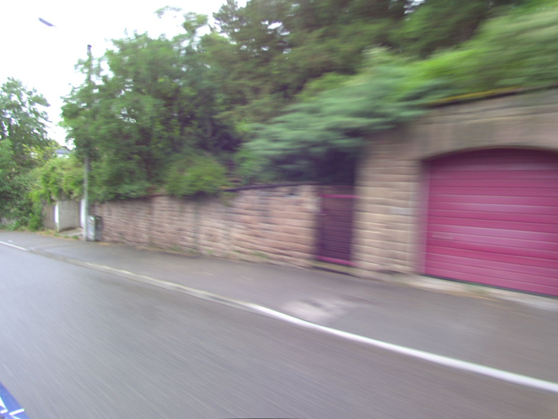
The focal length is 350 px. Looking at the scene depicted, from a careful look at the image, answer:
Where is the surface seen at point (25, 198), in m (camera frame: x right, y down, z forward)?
(-19.16, -0.79, 25.50)

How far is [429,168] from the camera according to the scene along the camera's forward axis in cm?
655

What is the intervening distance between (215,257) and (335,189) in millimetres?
3965

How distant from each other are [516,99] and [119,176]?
1222cm

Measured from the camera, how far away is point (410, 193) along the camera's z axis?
248 inches

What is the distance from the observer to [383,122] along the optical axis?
238 inches

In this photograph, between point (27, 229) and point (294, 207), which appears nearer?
point (294, 207)

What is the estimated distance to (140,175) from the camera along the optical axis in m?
12.6

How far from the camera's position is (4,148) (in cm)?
2558

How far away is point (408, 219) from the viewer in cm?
636

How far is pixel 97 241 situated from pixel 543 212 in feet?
48.7

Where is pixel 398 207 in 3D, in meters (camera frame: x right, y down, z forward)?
(2.16, -0.03, 6.41)

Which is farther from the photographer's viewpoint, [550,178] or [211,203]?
[211,203]

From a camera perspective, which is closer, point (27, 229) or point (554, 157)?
point (554, 157)

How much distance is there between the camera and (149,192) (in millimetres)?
11976

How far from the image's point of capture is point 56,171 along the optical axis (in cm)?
2095

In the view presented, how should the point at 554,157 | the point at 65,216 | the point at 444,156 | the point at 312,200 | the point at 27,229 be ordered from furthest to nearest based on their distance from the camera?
the point at 27,229
the point at 65,216
the point at 312,200
the point at 444,156
the point at 554,157

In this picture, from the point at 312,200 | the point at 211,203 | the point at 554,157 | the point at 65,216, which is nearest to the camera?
the point at 554,157

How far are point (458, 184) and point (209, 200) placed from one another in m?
6.34

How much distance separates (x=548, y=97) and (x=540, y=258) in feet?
7.67

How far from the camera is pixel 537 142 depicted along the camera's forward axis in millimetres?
5478

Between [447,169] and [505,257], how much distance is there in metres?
1.69

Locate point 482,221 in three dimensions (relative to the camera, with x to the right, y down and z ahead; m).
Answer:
(3.43, 0.20, 6.04)
